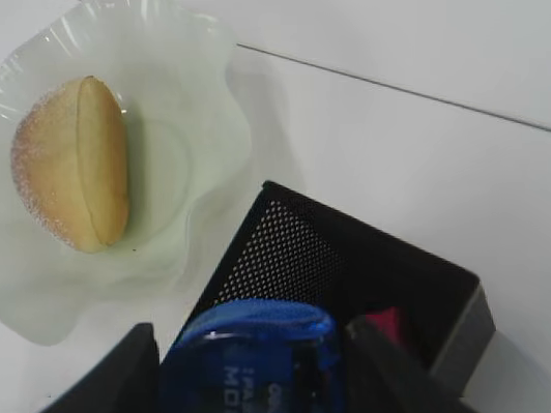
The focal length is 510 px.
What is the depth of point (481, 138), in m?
0.251
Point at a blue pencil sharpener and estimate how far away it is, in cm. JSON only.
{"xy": [252, 387], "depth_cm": 10.7}
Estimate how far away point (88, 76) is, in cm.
36.4
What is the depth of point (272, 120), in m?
0.314
